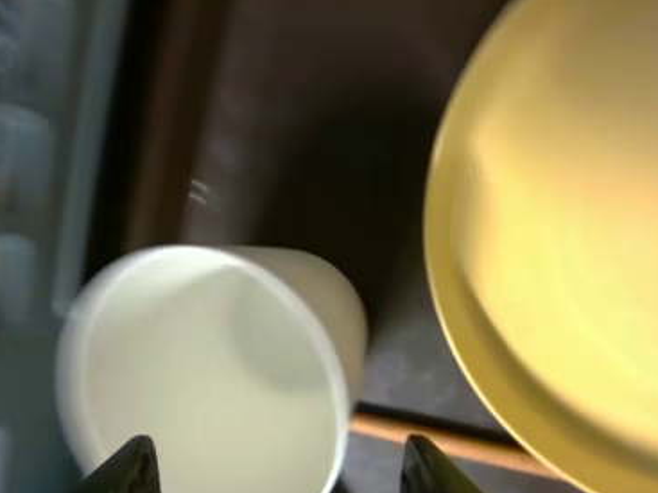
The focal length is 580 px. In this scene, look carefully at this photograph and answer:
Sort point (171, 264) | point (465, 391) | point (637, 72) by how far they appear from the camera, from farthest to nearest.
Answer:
point (465, 391), point (637, 72), point (171, 264)

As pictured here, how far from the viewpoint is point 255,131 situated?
215mm

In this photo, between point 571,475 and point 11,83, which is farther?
point 571,475

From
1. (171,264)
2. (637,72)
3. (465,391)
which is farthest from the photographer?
(465,391)

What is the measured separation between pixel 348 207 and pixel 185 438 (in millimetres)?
96

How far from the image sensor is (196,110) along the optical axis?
0.22 metres

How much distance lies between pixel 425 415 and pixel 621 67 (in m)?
0.13

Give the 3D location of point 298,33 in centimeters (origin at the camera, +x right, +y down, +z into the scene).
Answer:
(-1.1, -7.5, 20.8)

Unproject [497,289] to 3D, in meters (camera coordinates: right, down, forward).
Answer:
(0.055, 0.014, 0.198)

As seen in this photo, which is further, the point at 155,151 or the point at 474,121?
the point at 155,151

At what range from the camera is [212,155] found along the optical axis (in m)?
0.22

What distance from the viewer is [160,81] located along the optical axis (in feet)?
0.71

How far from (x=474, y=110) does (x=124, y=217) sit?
5.25 inches

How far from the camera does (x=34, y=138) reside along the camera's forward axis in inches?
6.88

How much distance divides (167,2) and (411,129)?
0.331 ft

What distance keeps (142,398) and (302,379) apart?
6.7cm

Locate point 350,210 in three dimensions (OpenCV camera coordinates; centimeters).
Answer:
(0.7, -1.3, 21.0)

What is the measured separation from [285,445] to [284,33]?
141 millimetres

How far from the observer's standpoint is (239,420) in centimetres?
18.8

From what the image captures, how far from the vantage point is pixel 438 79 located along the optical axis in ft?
0.65

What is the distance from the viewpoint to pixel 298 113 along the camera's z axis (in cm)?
21.1

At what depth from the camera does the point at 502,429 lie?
0.21m
